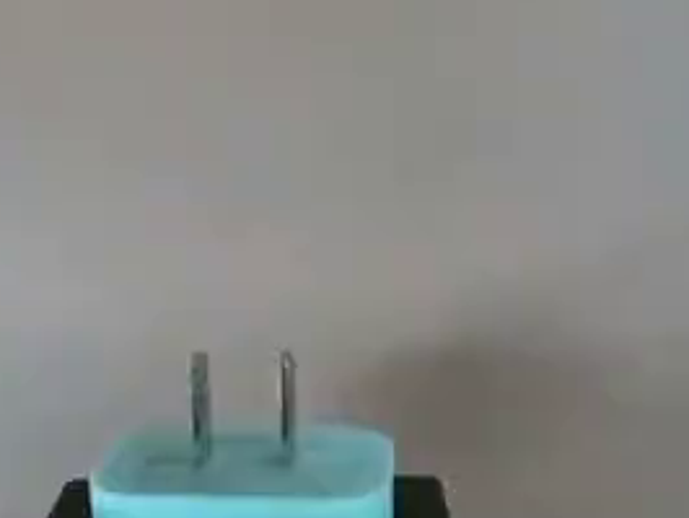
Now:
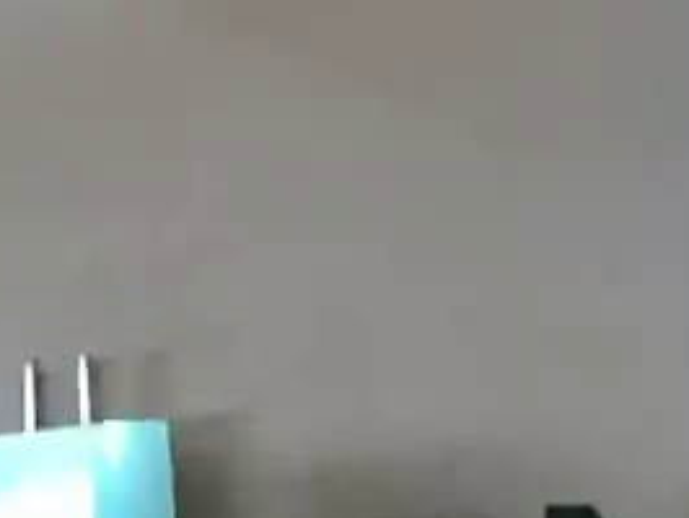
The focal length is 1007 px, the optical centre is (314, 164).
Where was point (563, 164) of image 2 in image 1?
out of view
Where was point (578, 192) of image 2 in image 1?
out of view
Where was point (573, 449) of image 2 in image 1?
out of view
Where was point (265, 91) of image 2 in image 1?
out of view
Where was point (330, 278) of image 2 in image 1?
out of view
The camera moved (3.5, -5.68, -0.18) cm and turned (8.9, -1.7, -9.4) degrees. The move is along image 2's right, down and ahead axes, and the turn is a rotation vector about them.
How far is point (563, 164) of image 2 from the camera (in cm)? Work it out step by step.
In image 1: out of view, so can't triangulate
Depth by eye ≈ 21.6 cm
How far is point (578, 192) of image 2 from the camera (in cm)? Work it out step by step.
In image 1: out of view, so can't triangulate
Depth by eye ≈ 21.3 cm
